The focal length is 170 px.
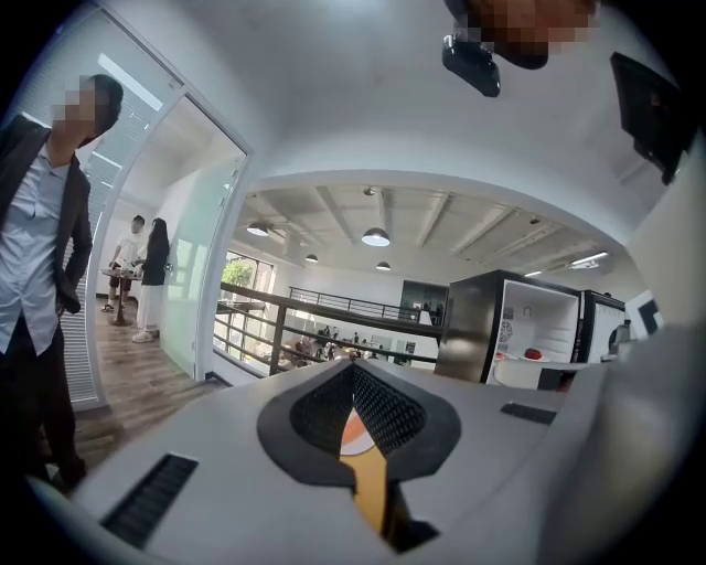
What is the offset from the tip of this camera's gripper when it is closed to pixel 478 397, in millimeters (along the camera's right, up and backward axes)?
(44, 4, 61)

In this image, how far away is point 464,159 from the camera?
1028mm

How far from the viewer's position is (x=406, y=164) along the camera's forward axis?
1.13 meters

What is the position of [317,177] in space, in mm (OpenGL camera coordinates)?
(-300, 913, -1358)

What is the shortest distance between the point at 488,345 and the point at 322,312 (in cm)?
100.0

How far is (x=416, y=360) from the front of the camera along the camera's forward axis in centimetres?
100.7

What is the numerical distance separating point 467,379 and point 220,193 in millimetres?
2128

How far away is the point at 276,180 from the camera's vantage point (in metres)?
1.46

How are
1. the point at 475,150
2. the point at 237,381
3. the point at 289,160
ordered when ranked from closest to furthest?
the point at 475,150, the point at 237,381, the point at 289,160

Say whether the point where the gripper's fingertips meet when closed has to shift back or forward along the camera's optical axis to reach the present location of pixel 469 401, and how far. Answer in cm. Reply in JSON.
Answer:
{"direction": "back", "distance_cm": 6.1}

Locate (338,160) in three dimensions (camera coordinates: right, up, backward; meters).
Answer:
(-0.107, 1.025, -1.275)

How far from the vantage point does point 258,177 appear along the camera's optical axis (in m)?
1.45

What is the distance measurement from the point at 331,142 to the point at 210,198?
4.338ft

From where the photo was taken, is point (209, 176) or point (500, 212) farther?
point (500, 212)

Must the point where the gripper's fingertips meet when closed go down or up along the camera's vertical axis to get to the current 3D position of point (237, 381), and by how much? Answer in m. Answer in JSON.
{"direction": "down", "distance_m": 0.896}

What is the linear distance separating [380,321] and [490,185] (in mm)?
1347

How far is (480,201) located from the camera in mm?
2803

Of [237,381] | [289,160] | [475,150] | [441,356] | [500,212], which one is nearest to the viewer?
[441,356]

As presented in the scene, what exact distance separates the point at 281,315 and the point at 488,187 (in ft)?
6.33

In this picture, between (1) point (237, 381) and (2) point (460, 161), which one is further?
(1) point (237, 381)

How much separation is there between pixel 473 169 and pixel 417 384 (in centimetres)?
161.3

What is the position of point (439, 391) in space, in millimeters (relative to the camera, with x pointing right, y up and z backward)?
(40, -50, -60)

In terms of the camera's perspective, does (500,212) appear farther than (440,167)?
Yes

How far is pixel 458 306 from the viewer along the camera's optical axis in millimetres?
551

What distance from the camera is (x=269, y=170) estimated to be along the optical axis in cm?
144.6

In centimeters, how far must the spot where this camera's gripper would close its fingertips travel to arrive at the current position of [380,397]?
3.5

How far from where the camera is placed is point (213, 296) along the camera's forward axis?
1.22 metres
